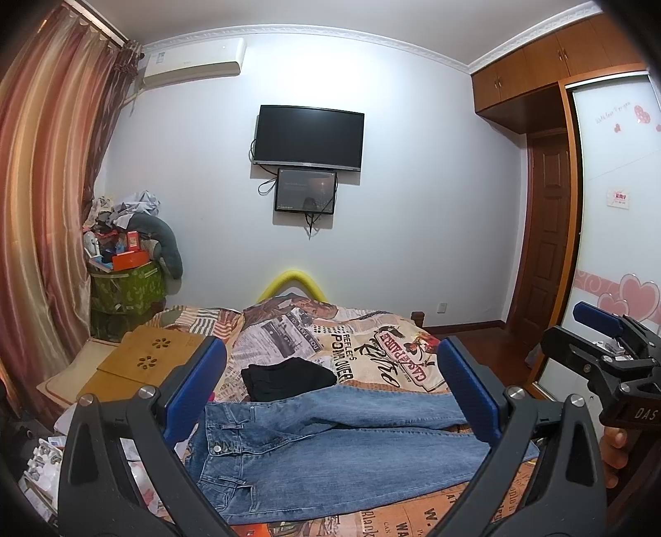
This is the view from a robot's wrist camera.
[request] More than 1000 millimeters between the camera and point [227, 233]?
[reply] Yes.
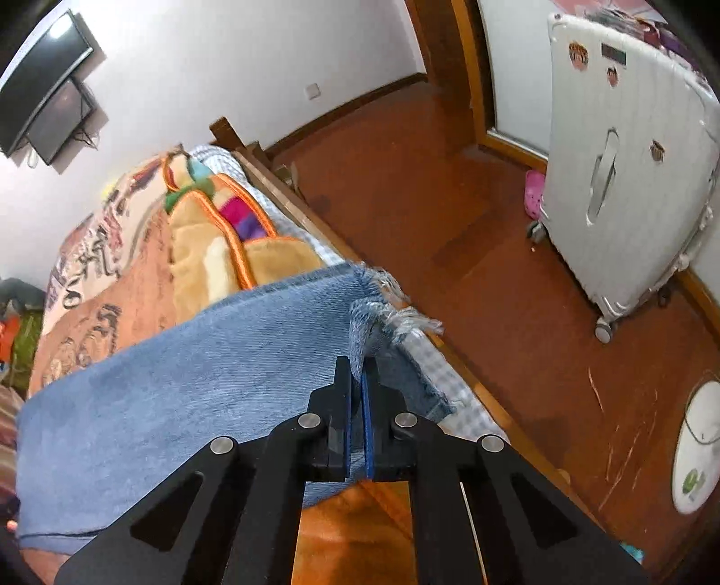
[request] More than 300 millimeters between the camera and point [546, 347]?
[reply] Yes.
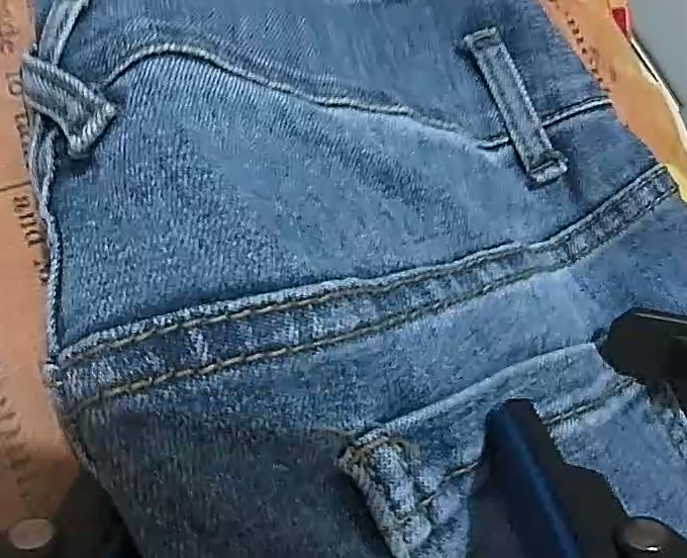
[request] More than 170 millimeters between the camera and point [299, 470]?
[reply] No.
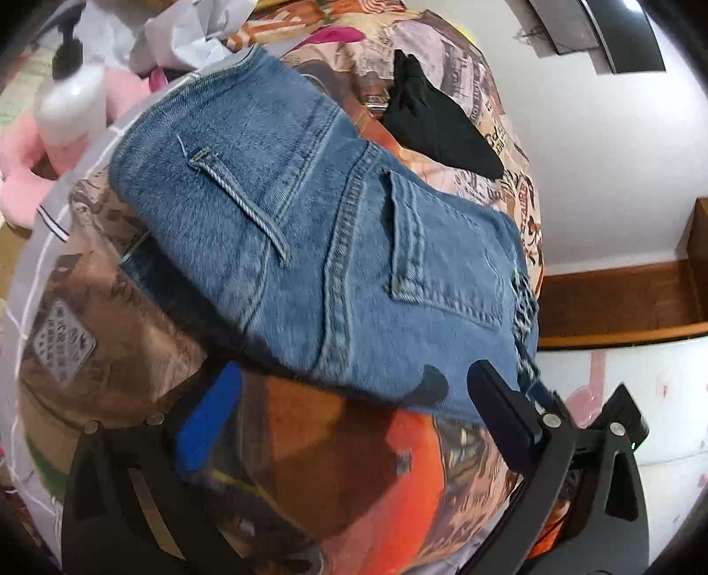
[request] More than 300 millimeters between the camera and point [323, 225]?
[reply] No.
